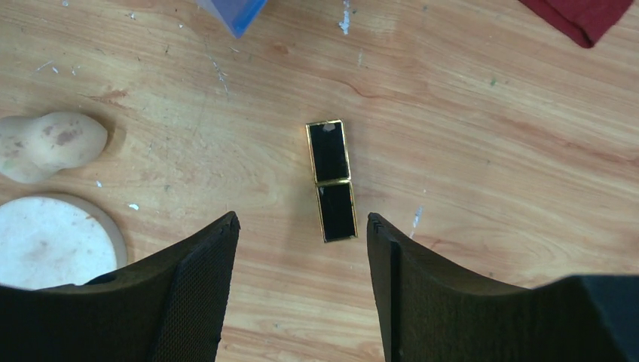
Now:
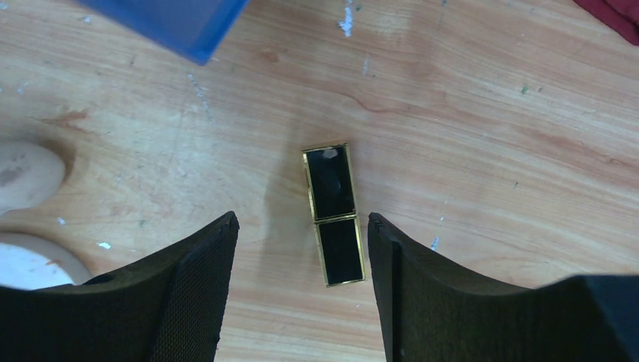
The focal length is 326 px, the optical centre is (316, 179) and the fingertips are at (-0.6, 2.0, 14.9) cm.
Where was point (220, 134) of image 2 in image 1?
[237, 113]
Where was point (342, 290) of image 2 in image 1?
[338, 249]
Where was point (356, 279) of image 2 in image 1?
[350, 235]
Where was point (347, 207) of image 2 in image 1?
[342, 173]
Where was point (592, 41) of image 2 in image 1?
[548, 43]
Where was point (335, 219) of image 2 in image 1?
[332, 183]
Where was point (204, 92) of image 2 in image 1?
[225, 77]
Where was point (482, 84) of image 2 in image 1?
[457, 76]
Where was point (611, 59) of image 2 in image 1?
[564, 58]
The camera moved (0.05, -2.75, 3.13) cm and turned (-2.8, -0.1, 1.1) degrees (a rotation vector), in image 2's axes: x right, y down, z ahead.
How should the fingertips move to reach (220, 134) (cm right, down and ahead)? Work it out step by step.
Match in image 1: (237, 113)
Lens distortion: small
With the camera's turn undone = (237, 113) rotated by (2.8, 0.1, -1.1) degrees = (235, 98)
Parallax in y = 98 - 134 = -36 px
Pixels from centre = 98 - 179 = -81 px
Depth = (focal length * move down - pixels from centre * move ahead) / parallax = (326 * (-2.75) - (-81) * 3.13) / (-36) = (-896.5 - (-253.53)) / (-36) = -642.97 / (-36) = 17.9 cm
Right of the camera = (x - centre x) * depth / focal length = (220 - 316) * 17.9 / 326 = -5.3 cm
Down from the camera = (y - centre y) * depth / focal length = (134 - 179) * 17.9 / 326 = -2.5 cm
From the fingertips = (right, down, depth) - fingertips = (-5.3, -2.5, 17.9) - (-0.6, 2.0, 14.9) = (-4.7, -4.5, 3.0) cm
Would the fingertips close on that exact spot? no
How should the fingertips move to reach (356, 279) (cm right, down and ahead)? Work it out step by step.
Match in image 1: (350, 235)
Lens distortion: small
With the camera's turn undone = (350, 235) rotated by (2.8, 0.1, -1.1) degrees = (351, 218)
Parallax in y = 218 - 279 = -61 px
Pixels from centre = 218 - 179 = 39 px
Depth = (focal length * move down - pixels from centre * move ahead) / parallax = (326 * (-2.75) - 39 * 3.13) / (-61) = (-896.5 - 122.07) / (-61) = -1018.57 / (-61) = 16.7 cm
Right of the camera = (x - centre x) * depth / focal length = (356 - 316) * 16.7 / 326 = 2.0 cm
Down from the camera = (y - centre y) * depth / focal length = (279 - 179) * 16.7 / 326 = 5.1 cm
From the fingertips = (right, down, depth) - fingertips = (2.0, 5.1, 16.7) - (-0.6, 2.0, 14.9) = (2.6, 3.1, 1.8) cm
Would the fingertips close on that exact spot? no
